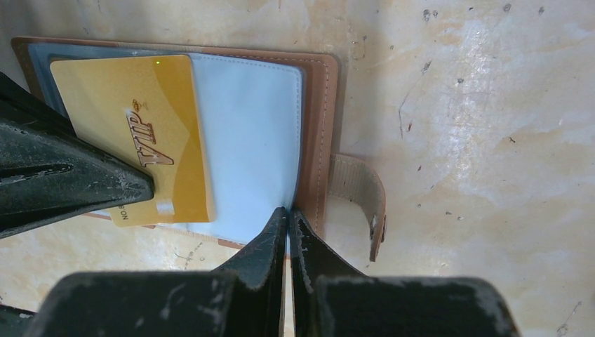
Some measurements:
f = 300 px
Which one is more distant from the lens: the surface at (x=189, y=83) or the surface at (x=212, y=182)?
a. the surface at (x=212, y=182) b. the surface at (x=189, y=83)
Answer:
a
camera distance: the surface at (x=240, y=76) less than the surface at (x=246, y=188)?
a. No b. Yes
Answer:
b
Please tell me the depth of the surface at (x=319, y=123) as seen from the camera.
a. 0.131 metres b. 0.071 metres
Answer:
a
